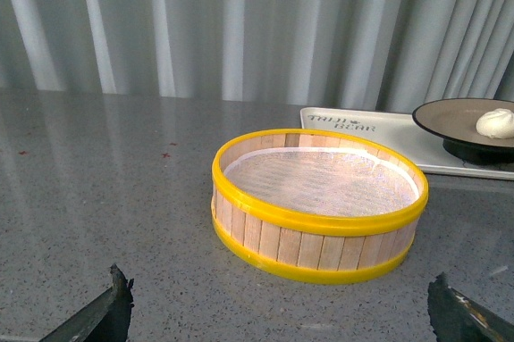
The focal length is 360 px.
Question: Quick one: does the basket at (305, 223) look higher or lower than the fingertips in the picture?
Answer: Higher.

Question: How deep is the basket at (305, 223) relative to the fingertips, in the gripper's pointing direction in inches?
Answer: 7

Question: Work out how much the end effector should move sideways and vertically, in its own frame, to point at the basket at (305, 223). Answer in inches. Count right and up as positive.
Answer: 2, -3

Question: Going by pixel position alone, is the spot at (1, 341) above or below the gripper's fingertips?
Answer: Below.

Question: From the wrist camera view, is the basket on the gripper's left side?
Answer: No.

